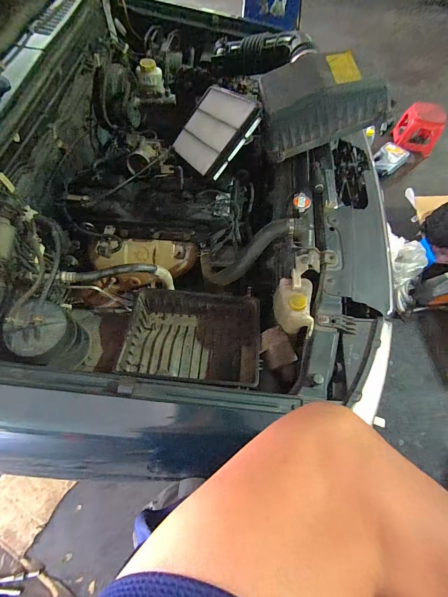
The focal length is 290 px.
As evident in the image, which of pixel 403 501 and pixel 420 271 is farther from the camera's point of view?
pixel 420 271

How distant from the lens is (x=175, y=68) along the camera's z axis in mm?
1197

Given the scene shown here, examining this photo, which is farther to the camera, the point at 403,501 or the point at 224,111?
the point at 224,111

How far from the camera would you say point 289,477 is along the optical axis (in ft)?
0.52

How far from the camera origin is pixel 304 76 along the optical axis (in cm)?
73.0

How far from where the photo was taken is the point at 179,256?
934 millimetres

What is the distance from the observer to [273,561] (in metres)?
0.13

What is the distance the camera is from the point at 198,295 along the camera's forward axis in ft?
2.63

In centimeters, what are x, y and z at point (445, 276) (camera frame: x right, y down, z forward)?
(128.1, -12.9, 164.8)

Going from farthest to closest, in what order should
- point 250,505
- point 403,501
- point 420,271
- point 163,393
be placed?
point 420,271, point 163,393, point 403,501, point 250,505

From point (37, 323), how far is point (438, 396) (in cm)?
179.7

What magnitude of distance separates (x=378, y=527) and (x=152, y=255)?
0.89 metres

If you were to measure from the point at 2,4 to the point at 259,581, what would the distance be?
92.6cm

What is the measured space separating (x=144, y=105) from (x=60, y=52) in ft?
1.12

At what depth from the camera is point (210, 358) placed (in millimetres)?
777

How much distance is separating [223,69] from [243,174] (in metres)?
0.42

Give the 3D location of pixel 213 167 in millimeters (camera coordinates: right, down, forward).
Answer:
(-30, -368, 798)

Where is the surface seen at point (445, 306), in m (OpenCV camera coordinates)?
(1.338, 0.051, 1.725)

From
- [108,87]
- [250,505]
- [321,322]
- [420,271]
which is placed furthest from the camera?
[420,271]

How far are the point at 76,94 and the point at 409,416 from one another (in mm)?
2010

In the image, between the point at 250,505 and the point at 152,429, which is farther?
the point at 152,429

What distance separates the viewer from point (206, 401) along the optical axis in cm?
52.3

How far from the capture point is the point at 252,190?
91.3 cm
